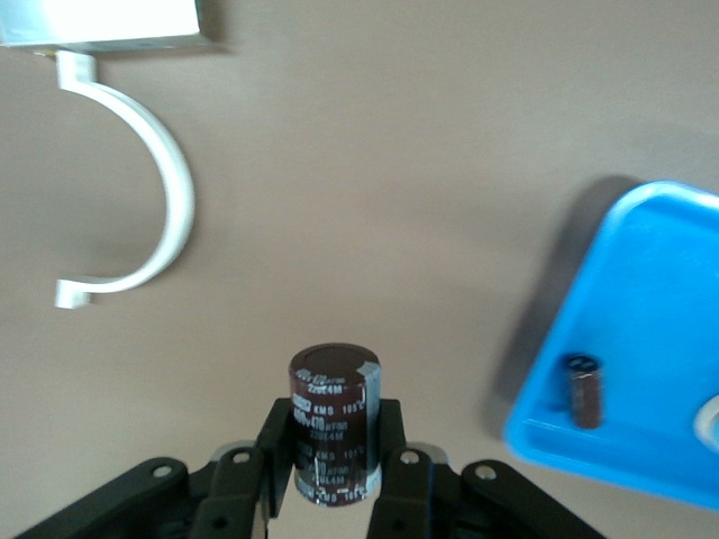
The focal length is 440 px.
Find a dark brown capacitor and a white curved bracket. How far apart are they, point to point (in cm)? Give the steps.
Dark brown capacitor: at (585, 371), depth: about 36.7 cm
White curved bracket: at (75, 67), depth: about 30.8 cm
Gap in the image plane: about 45.6 cm
Depth gap = 36.7 - 30.8 = 5.9 cm
Straight-line distance = sqrt(gap in the image plane^2 + depth gap^2) = sqrt(45.6^2 + 5.9^2) = 46.0 cm
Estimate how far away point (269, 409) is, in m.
0.41
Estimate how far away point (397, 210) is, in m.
0.35
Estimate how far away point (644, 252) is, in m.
0.36
